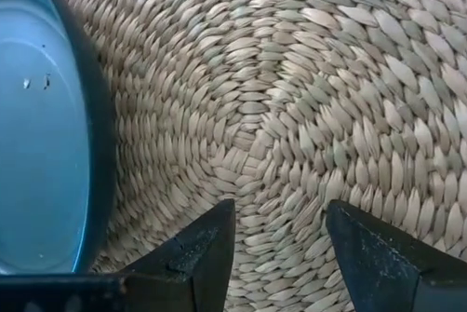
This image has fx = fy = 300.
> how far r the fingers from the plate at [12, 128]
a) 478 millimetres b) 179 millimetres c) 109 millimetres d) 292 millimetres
b) 179 millimetres
